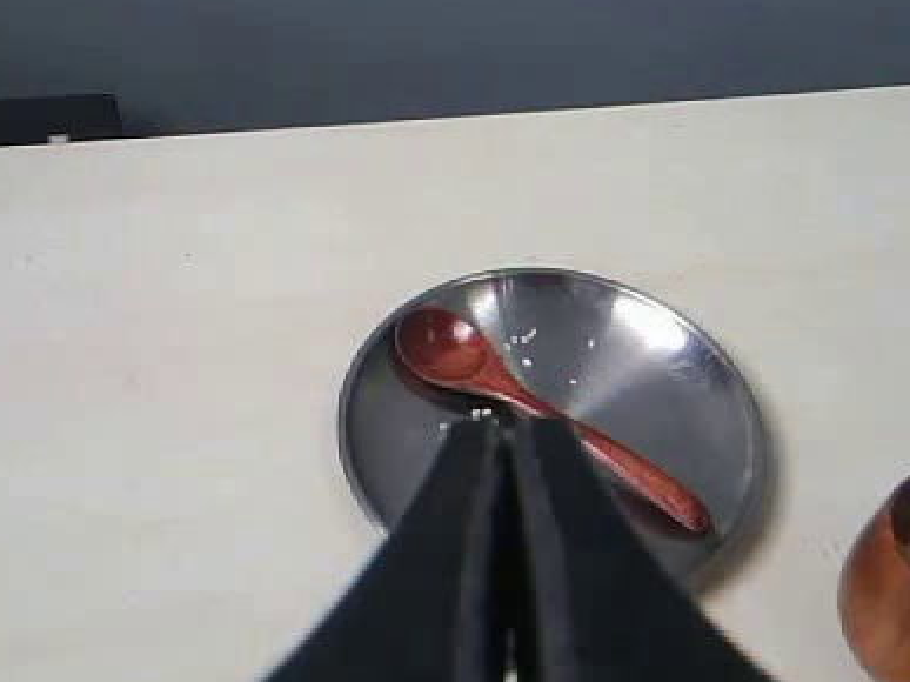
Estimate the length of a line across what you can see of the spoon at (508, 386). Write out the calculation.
Physical size ≈ 16.4 cm
Endpoints: (398, 324), (690, 490)
Size in pixels = √((690 - 398)² + (490 - 324)²) = 336 px
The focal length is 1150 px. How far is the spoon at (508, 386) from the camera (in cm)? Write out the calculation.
Depth = focal length · physical size / size in pixels = 1150 · 16.4 / 336 = 56.1 cm
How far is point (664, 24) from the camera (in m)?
1.127
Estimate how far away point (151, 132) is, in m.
1.095
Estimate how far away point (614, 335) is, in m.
0.604
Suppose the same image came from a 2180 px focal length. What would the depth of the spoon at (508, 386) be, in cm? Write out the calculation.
Depth = focal length · physical size / size in pixels = 2180 · 16.4 / 336 = 106.4 cm
